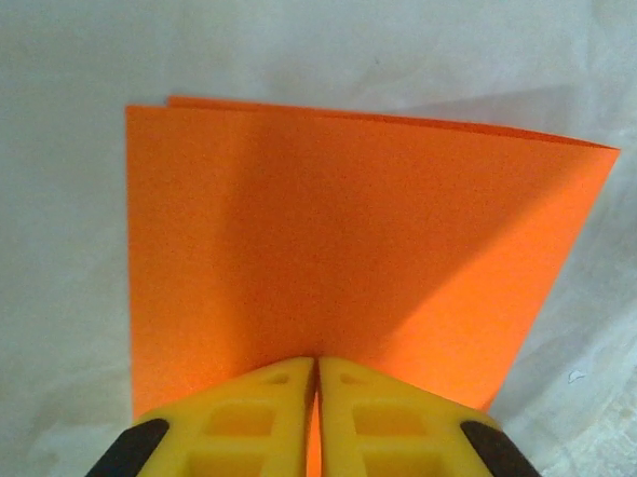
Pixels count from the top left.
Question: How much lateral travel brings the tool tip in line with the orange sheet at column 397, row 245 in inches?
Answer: Right by 0.7 in

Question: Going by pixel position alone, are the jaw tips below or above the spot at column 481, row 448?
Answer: Above

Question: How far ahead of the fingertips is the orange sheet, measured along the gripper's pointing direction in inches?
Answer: Approximately 0.3 in

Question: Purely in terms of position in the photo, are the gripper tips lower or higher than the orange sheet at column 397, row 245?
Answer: Lower

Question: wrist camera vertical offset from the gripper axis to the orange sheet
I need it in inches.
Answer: Up by 1.1 in

